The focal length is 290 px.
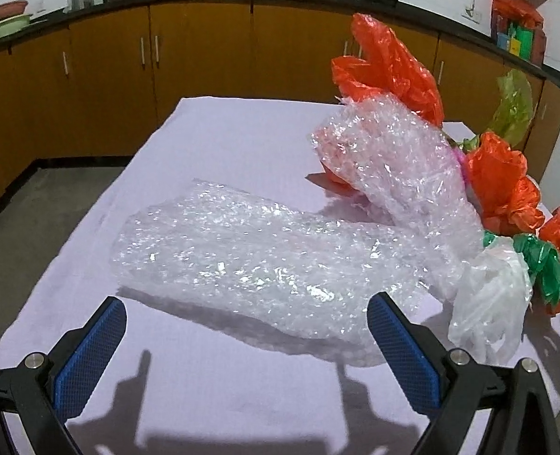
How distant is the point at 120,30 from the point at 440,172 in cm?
114.2

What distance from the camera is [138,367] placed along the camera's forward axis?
0.441 feet

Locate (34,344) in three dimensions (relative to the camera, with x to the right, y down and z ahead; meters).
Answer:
(-0.153, 0.079, 0.123)

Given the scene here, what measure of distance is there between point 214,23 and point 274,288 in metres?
1.019

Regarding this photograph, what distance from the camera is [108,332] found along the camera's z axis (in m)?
0.085

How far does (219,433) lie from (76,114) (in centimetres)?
134.3

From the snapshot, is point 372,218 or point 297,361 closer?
point 297,361

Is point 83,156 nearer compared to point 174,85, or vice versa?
point 174,85

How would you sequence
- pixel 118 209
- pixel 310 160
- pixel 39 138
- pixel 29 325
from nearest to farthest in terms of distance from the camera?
pixel 29 325 < pixel 118 209 < pixel 310 160 < pixel 39 138

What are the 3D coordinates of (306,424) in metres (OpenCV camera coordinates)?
(0.016, 0.096, 0.118)

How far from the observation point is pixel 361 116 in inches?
7.53

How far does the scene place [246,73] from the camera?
0.946 m

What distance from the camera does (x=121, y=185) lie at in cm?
23.4

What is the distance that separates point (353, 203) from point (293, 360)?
150 millimetres

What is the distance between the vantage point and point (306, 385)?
0.134 metres

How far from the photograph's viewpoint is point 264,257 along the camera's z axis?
0.153 metres

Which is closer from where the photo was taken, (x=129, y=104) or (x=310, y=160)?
(x=310, y=160)

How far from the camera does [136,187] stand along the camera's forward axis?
0.234 m

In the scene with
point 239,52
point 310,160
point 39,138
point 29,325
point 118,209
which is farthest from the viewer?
point 39,138

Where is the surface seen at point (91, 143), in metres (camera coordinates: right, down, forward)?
(-0.844, -0.376, 1.065)

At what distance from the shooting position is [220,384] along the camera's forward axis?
0.135m

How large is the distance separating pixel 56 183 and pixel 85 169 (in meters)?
0.166

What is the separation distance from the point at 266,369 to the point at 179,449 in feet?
0.210
